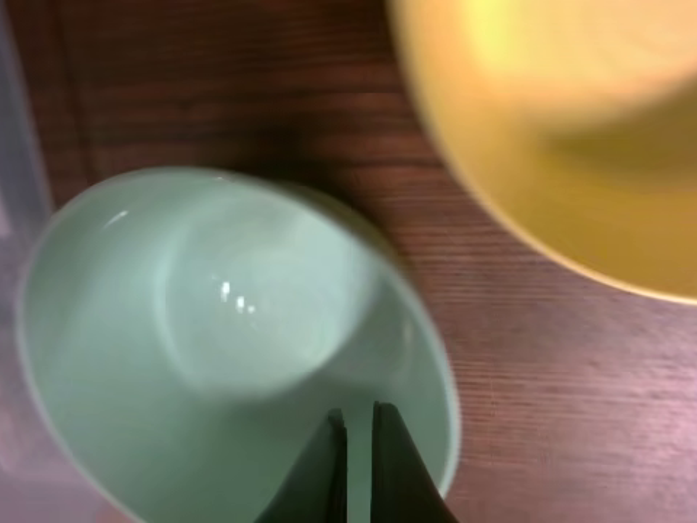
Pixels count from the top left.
what depth is the spot at column 479, row 60 at
Measure in cm. A rough figure will do. Number only. -> 12
Between the spot at column 283, row 451 and the spot at column 302, row 349, how far is it, in cm? A rough figure will do. Number only. -> 4
Depth difference? the spot at column 469, row 269 vs. the spot at column 429, row 478. Measure in cm. A rough figure will do. Number only. -> 8
What's the depth to the spot at column 397, row 241, in cm? A rough figure will do. Number only. -> 14
distance from camera to the spot at column 183, row 138, in cm? A rough figure will do. Number only. -> 15
